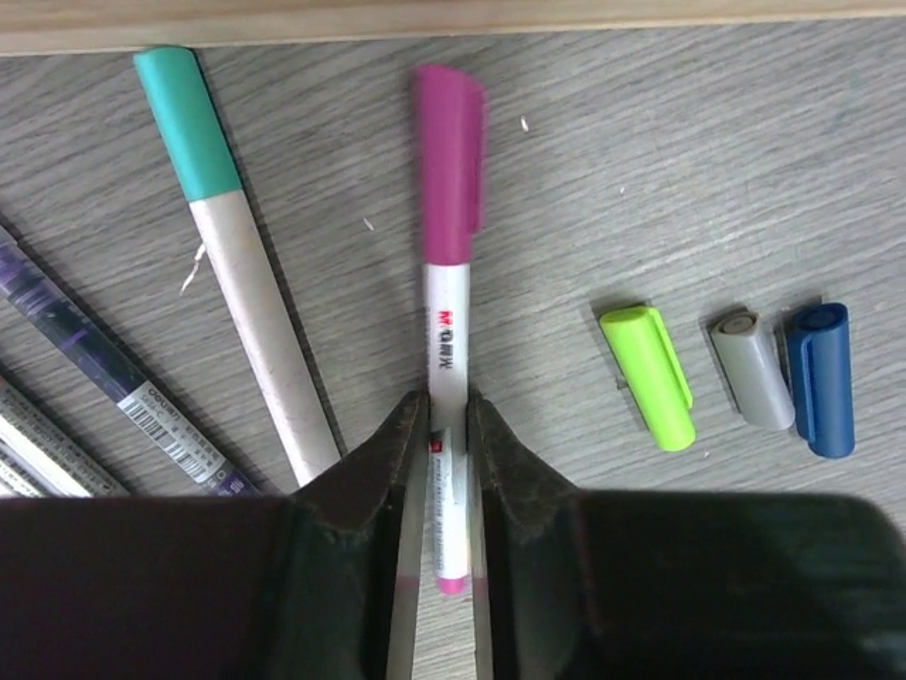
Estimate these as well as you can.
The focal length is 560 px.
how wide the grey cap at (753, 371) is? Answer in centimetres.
1.3 centimetres or so.
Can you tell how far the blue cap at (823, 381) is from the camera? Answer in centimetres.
Roughly 13.8 centimetres.
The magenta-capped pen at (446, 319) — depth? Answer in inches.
5.1 inches or so.
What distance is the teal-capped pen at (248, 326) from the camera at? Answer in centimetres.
Depth: 13.3 centimetres.
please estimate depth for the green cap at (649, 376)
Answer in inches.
I'd estimate 5.4 inches.
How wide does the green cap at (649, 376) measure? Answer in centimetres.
I'd estimate 1.5 centimetres.
